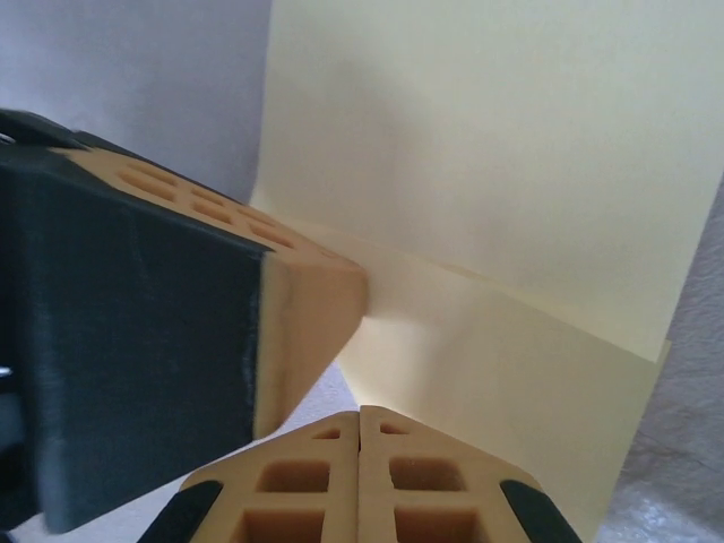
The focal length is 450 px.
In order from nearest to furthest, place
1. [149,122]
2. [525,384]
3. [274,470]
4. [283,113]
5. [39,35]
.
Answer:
[274,470], [525,384], [283,113], [149,122], [39,35]

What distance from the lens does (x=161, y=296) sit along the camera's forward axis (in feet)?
0.213

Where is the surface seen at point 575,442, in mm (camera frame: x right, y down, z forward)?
(44, 35, 89)

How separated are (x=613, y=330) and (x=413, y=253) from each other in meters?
0.042

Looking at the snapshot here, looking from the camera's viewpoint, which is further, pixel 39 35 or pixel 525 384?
pixel 39 35

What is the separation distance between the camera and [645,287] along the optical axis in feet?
0.258

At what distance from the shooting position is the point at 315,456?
0.072 metres

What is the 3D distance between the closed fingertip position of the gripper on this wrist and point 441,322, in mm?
29

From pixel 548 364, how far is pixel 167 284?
0.073 meters

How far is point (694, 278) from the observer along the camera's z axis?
7.5 centimetres

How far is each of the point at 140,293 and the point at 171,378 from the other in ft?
0.048

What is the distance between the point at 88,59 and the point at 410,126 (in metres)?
0.127

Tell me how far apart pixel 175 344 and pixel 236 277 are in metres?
0.014

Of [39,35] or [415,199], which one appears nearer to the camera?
[415,199]

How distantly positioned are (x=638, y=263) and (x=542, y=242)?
17 mm

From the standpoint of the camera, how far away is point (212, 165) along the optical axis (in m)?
0.130

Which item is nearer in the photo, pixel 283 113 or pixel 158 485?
pixel 158 485

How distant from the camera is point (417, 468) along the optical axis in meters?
0.072

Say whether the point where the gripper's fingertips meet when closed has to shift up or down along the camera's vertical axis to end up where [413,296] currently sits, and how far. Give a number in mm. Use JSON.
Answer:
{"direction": "up", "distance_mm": 27}

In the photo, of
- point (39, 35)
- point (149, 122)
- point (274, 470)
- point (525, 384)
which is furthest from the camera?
point (39, 35)

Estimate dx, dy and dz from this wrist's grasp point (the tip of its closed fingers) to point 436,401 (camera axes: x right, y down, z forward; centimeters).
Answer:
(1.7, -0.3, 1.0)

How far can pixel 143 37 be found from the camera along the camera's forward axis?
13.7 centimetres

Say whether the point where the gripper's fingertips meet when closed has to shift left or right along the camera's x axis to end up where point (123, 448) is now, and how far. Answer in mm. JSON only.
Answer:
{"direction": "left", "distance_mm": 38}

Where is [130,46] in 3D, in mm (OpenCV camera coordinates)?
(-73, -71, 141)

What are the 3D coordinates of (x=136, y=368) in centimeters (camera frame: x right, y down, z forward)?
(-3.4, 1.5, 6.7)

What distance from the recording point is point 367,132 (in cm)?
10.2

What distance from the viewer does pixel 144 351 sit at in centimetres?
6.6
